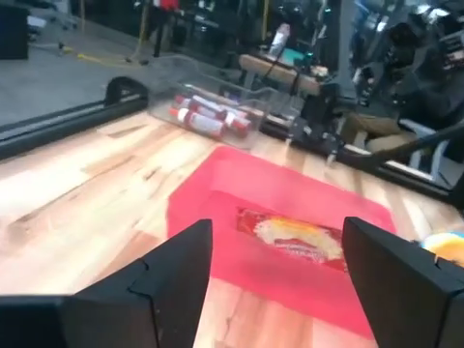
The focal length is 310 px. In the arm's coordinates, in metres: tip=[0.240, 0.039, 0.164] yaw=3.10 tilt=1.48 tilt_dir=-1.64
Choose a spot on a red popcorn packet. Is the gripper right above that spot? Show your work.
Red popcorn packet: pixel (310, 242)
Going straight down, the gripper lands: below the image
Offset right in the image ≈ 0.111 m
Offset up in the image ≈ 0.234 m
Image right, in the arm's axes = (cos(yaw), sin(yaw)) = (cos(3.10), sin(3.10)) = (-0.999, 0.042)
Image up, in the arm's axes = (-sin(yaw), cos(yaw)) = (-0.042, -0.999)
Move = offset right * image right + offset up * image up = 0.111 * (-0.999, 0.042) + 0.234 * (-0.042, -0.999) = (-0.121, -0.229) m
New position = tip + move = (0.240, 0.039) + (-0.121, -0.229) = (0.119, -0.190) m
Length of the move = sqrt((-0.121)^2 + (-0.229)^2) = 0.259 m
Lined up (within 0.02 m)? 0.259 >= 0.02, so no
